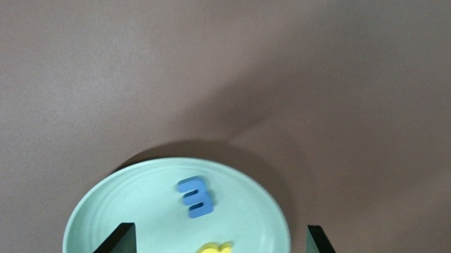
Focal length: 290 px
[INFO] end effector tip to the green plate located at (126, 205) distance (mm): 135
